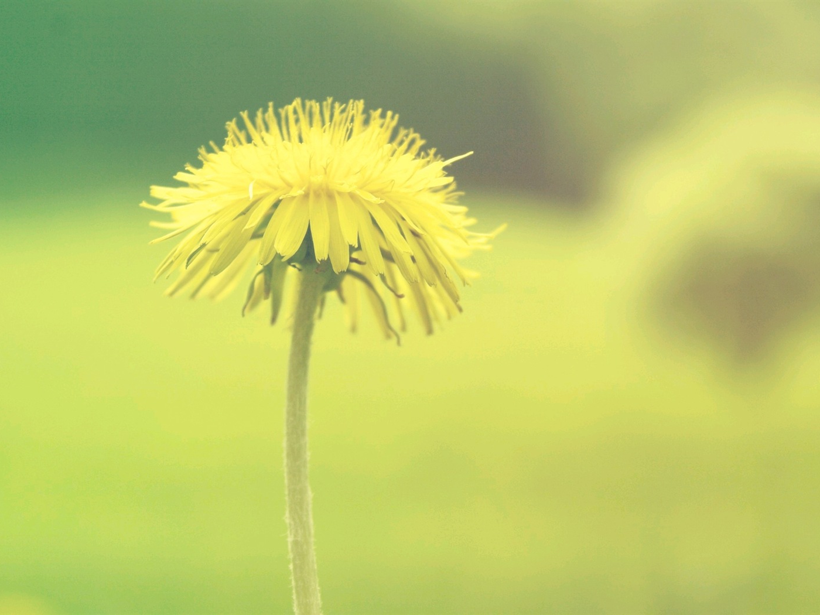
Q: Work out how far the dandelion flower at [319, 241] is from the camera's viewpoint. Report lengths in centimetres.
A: It's 9.5 cm away.
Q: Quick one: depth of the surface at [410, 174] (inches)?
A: Depth: 4.0 in.
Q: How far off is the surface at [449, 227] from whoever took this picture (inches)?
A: Close to 4.1 in.
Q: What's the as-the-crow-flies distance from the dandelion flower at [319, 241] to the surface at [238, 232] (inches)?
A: approx 0.4 in
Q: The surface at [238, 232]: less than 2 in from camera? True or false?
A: False
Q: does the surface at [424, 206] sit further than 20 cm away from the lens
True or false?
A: False
